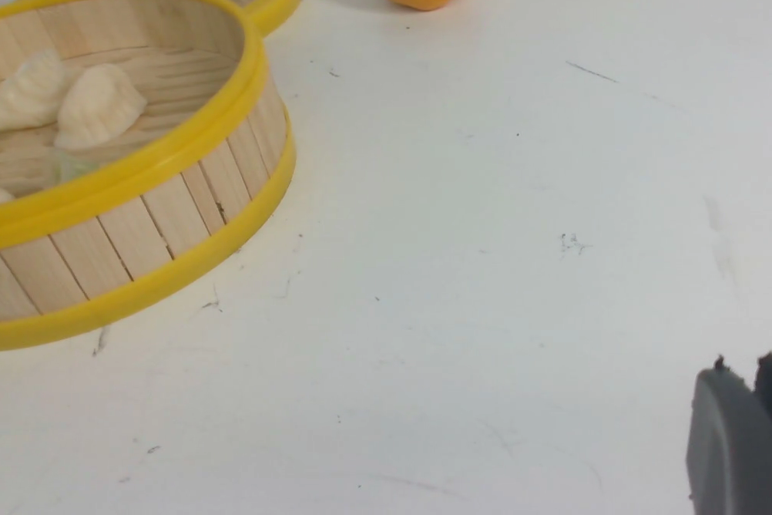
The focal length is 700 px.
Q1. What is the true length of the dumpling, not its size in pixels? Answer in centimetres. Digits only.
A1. 5.1

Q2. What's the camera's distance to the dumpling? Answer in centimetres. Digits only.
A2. 35.7

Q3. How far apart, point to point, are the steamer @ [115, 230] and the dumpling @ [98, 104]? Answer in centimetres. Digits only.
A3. 10.8

